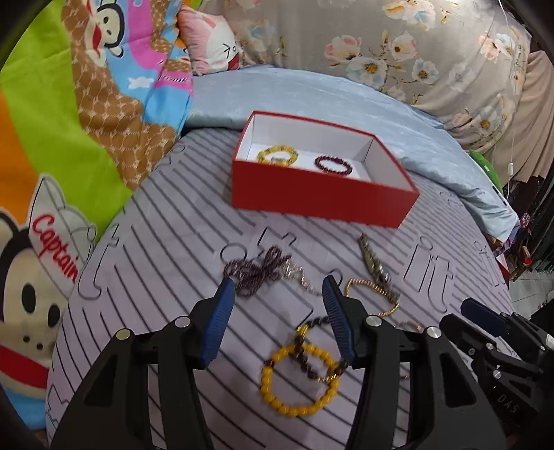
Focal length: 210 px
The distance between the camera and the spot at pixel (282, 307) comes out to 17.6cm.
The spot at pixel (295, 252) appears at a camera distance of 21.8cm.
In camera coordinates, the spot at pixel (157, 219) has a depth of 21.5cm.
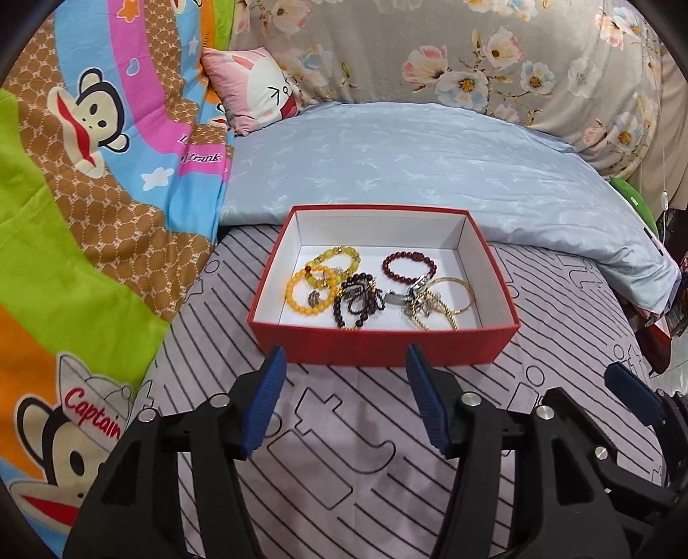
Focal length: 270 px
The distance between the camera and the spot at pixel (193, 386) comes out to 21.9cm.
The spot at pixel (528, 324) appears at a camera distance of 25.7cm.
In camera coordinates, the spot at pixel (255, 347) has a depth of 25.4cm.
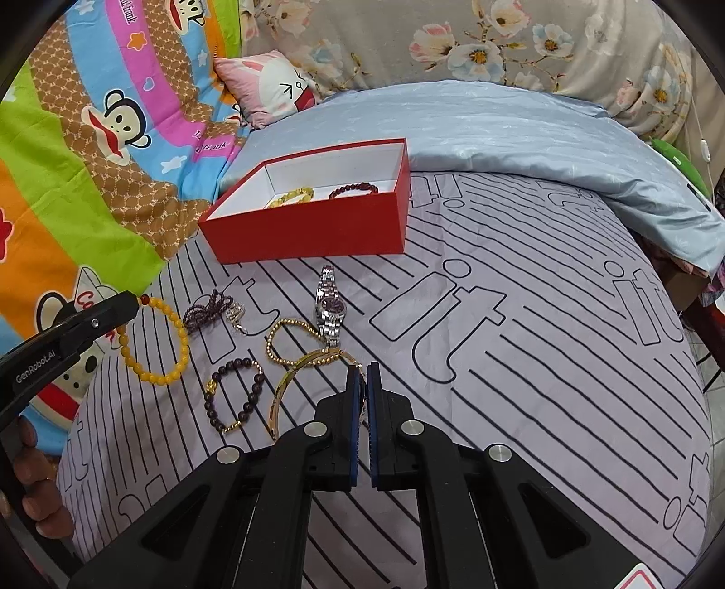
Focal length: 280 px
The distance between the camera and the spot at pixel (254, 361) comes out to 21.3cm.
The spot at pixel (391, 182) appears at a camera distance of 37.8cm.
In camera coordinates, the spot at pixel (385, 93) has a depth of 80.6cm.
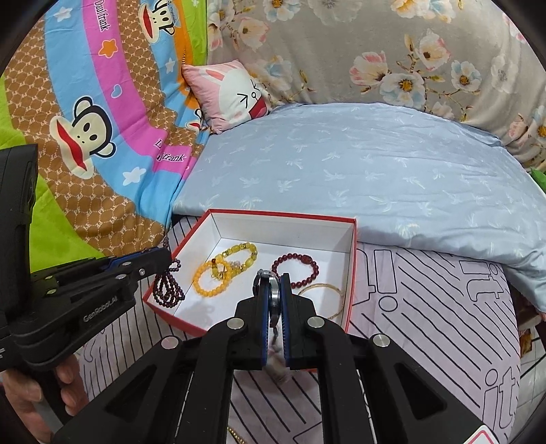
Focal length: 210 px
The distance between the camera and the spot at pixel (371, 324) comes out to 21.5cm.
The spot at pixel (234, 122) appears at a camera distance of 78.5cm.
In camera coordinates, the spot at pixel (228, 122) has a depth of 77.1cm.
